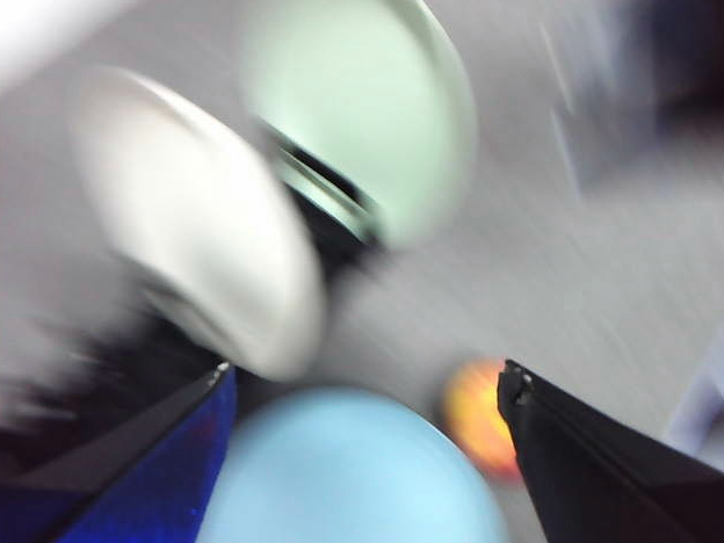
The blue plate at column 349, row 480 appears at a camera distance of 38.1 centimetres.
The point at column 395, row 20 appears at a camera distance of 39.5 centimetres.
The apple at column 483, row 412 appears at a camera distance of 34.8 centimetres.
The point at column 513, row 404 appears at a camera distance of 12.2 centimetres.
The point at column 234, row 147 appears at a camera distance of 29.6 centimetres.
The point at column 120, row 371 appears at a camera distance of 42.2 centimetres.
The actual distance between the blue plate at column 349, row 480 and the apple at column 483, row 412 is close to 11.1 centimetres.
The camera sees the point at column 179, row 183 at a depth of 38.2 centimetres.
